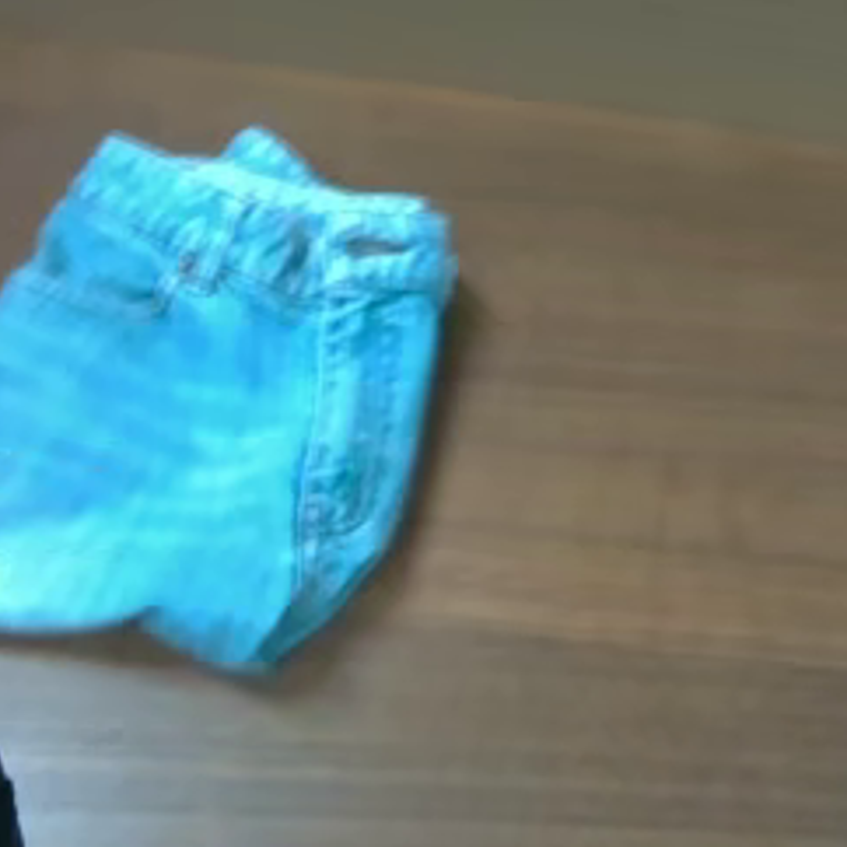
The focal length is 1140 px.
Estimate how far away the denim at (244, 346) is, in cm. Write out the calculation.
Actual size ~ 26.2 cm
Edges: (9, 632), (372, 192)
Size in pixels = sqrt((372 - 9)**2 + (632 - 192)**2) = 570 px
Depth = focal length * actual size / size in pixels = 1140 * 26.2 / 570 = 52.4 cm
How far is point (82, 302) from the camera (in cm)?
53.8
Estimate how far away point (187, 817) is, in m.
0.443
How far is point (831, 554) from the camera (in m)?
0.555
